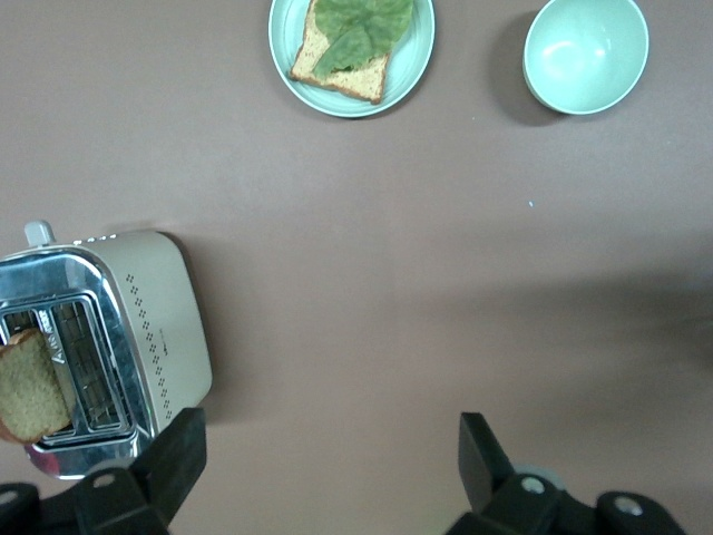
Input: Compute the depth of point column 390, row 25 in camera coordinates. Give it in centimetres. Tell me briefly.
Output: Estimated at 50.4 centimetres.
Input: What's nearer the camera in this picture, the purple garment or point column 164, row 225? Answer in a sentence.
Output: No purple garment in view, so I can't say.
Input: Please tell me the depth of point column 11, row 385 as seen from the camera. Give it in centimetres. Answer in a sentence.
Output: The camera is 41.0 centimetres from point column 11, row 385.
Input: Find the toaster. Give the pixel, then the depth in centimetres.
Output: column 101, row 334, 42.9 centimetres
